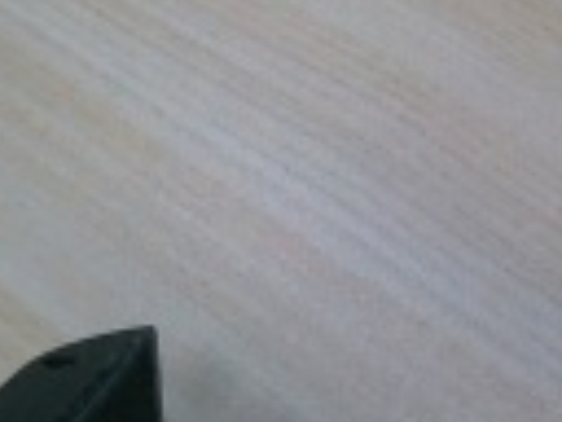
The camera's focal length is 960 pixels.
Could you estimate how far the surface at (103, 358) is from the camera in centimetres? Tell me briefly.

Roughly 8.4 cm from the viewpoint.

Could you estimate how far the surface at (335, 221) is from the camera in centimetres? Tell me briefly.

Roughly 12.3 cm from the viewpoint.

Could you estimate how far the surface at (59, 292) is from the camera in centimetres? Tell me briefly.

Roughly 12.3 cm from the viewpoint.

